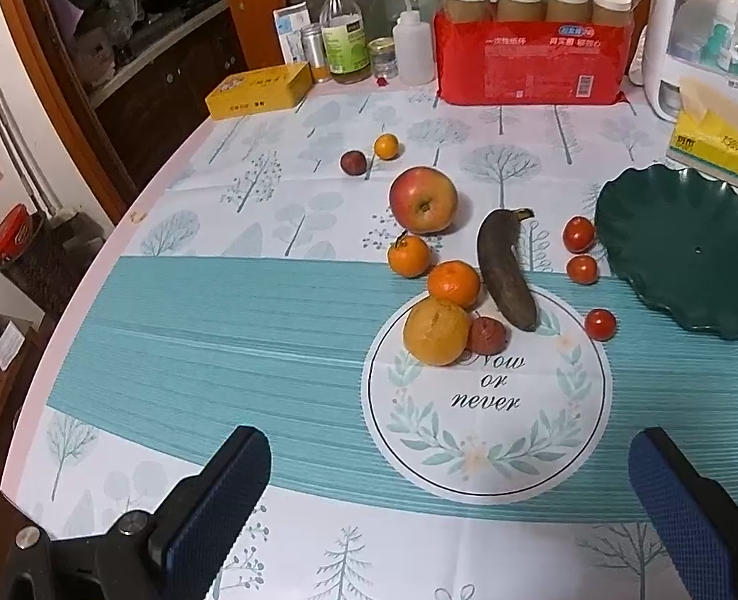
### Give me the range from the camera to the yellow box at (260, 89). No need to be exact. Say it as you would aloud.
Sixty-nine centimetres

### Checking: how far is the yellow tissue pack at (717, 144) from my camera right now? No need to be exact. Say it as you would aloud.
Forty centimetres

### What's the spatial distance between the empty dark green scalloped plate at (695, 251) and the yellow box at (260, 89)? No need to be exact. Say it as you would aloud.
Seventy centimetres

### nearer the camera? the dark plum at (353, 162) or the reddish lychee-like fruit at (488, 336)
The reddish lychee-like fruit

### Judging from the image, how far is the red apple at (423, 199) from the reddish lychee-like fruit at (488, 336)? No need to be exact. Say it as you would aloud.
Fifteen centimetres

